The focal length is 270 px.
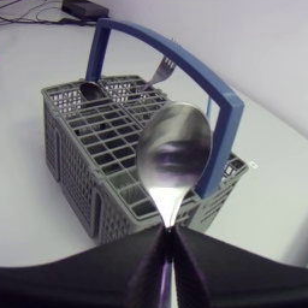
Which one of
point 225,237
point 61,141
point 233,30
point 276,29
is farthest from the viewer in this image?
point 233,30

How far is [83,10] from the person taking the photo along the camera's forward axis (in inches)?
38.49

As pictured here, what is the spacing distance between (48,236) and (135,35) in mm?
240

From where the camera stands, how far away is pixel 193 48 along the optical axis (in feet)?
2.77

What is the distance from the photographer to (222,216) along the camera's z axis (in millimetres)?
379

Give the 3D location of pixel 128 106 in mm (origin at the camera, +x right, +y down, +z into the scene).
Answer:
(-31, -56, 317)

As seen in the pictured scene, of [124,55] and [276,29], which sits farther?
[124,55]

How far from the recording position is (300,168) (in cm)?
52.2

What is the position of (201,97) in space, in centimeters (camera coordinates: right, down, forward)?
(11.6, -13.8, 65.7)

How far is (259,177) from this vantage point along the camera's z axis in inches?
18.34

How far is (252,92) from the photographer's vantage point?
740mm

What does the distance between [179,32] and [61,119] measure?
0.72 m

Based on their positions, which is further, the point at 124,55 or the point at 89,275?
the point at 124,55

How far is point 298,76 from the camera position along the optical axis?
62.1cm

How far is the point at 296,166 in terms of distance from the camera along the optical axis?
0.53m

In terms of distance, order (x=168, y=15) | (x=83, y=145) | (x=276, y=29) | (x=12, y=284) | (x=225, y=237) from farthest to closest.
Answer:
(x=168, y=15) → (x=276, y=29) → (x=225, y=237) → (x=83, y=145) → (x=12, y=284)

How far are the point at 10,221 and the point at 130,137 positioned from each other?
0.18 meters

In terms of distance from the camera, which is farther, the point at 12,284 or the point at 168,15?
the point at 168,15

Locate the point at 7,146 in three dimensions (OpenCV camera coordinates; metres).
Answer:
(-0.232, -0.013, 0.390)

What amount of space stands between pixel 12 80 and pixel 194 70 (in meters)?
0.50

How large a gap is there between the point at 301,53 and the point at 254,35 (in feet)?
0.48

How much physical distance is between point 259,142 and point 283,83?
22.5cm

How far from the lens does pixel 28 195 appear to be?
0.33 m
